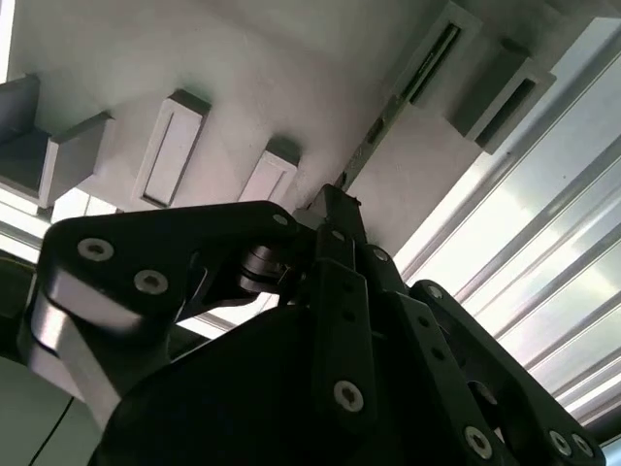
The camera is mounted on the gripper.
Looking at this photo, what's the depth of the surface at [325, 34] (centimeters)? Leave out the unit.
15.7

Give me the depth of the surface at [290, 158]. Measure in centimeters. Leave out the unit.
18.0

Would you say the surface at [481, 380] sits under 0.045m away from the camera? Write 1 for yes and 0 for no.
0

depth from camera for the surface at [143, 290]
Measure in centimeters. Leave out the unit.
7.2

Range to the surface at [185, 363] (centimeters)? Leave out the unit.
6.6

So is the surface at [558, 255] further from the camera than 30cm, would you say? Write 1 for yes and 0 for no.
0

